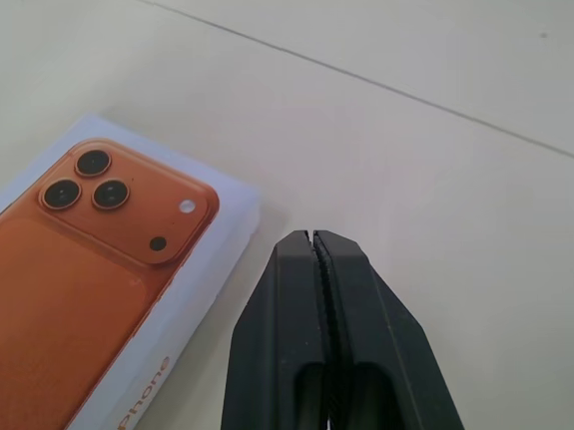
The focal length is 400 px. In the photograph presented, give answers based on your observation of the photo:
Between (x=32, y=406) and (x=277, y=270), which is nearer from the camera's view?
(x=277, y=270)

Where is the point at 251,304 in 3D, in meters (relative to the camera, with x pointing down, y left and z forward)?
(0.016, 0.006, 0.070)

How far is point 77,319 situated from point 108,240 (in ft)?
0.09

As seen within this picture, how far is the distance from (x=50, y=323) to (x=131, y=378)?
3.1cm

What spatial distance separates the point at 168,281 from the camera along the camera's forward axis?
0.416 ft

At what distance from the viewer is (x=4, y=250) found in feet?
0.42

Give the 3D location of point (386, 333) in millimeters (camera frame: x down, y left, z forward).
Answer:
(19, -16, 62)

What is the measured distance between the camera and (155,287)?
12.5 centimetres

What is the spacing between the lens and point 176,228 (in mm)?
136

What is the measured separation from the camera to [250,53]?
0.23 metres

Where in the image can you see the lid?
[93, 308]

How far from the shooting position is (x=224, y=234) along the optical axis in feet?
0.46

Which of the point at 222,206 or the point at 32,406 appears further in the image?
the point at 222,206

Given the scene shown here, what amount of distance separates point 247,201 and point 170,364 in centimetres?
6.3

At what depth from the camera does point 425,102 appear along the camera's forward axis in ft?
0.72

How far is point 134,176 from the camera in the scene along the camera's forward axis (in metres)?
0.15

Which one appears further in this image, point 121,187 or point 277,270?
point 121,187
